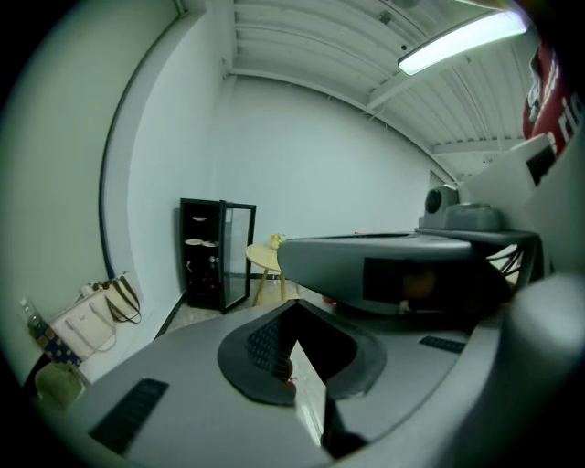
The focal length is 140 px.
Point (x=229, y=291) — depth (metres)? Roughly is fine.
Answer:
About 1.2 m.
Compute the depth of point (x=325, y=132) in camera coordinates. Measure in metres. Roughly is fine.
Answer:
About 1.6 m.
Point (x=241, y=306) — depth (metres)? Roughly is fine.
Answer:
About 1.3 m.
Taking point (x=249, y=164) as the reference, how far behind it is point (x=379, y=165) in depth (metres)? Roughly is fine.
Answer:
About 0.4 m.
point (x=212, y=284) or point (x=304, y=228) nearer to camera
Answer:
Point (x=212, y=284).
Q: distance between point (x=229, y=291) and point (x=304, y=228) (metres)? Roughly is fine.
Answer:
About 1.2 m.
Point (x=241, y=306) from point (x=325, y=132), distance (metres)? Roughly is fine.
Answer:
About 2.4 m.
